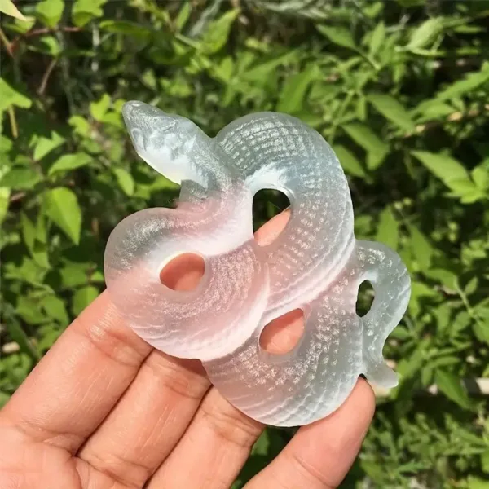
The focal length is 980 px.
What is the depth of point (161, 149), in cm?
48.2
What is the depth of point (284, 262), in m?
0.506
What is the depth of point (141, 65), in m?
0.724
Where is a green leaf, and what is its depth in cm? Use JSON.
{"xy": [442, 166], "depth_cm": 59.6}
